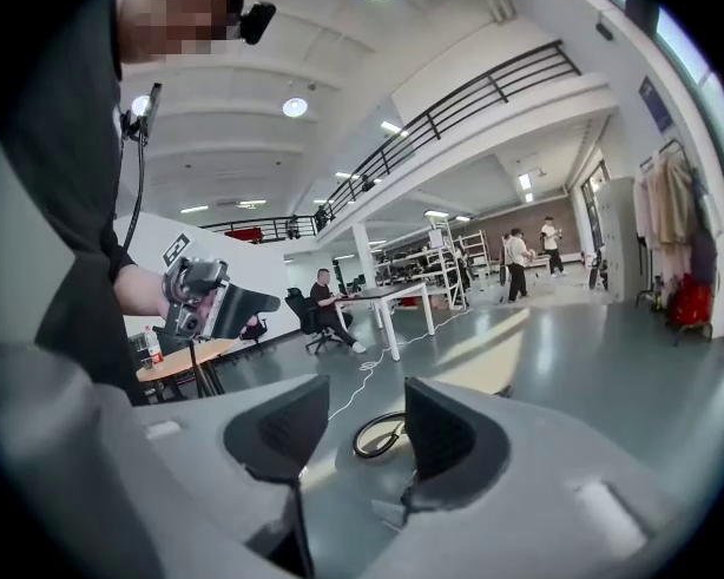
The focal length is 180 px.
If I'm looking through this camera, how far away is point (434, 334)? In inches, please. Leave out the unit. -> 85.3
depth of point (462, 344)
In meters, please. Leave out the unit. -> 1.674
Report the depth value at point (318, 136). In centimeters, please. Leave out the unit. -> 416.5
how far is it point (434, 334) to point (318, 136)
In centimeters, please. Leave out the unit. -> 589.5
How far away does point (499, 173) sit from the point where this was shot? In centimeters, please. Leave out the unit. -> 309.9
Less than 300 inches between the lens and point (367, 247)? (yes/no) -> yes
